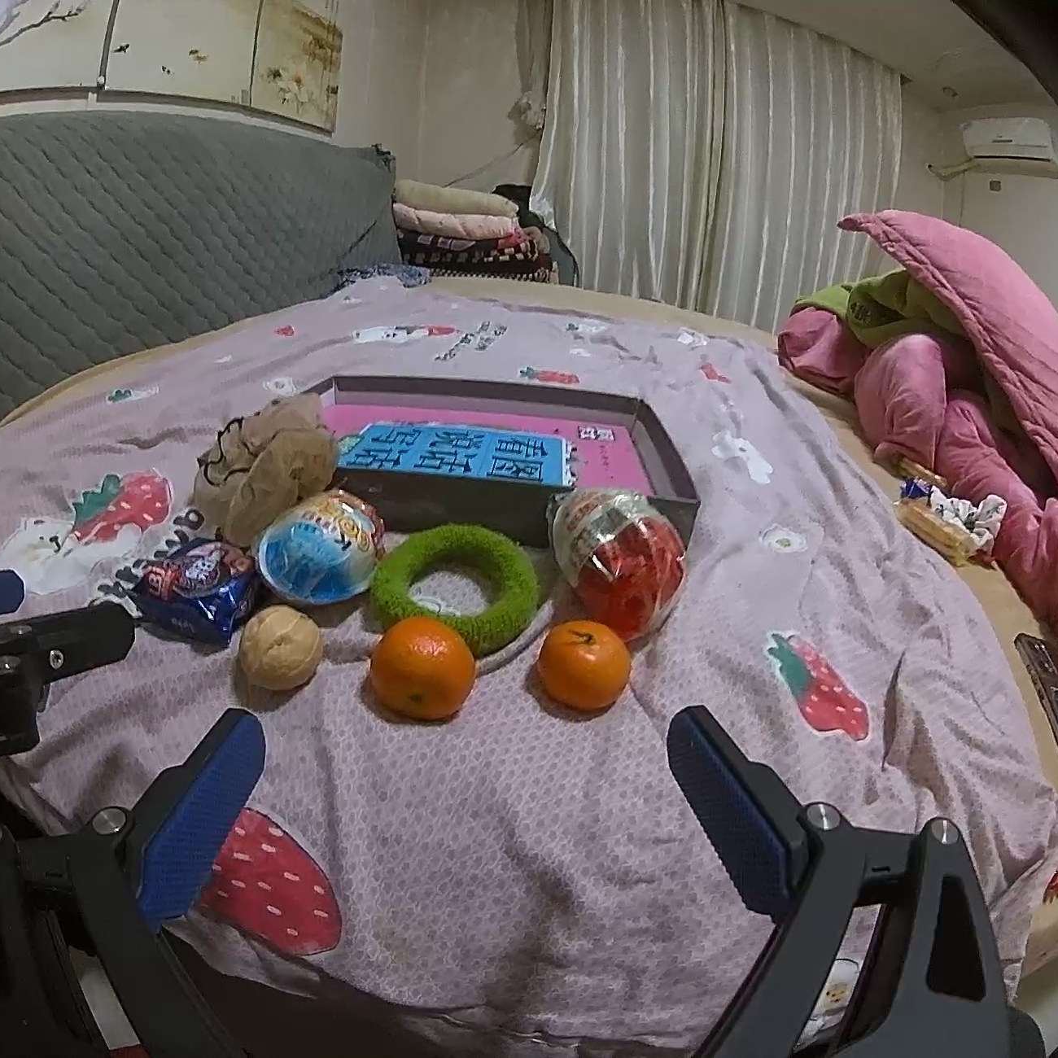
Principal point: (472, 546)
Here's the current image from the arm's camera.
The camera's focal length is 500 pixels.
1. Write the position of the blue card relative to the camera as x, y, z, in centimetres, using the axes x forward, y left, z up.
(35.4, 0.8, 8.1)
2. how far is the oranges from the camera along each axis (x forward, y left, z up)? give three numbers in centimetres.
(17.1, 1.6, -3.4)
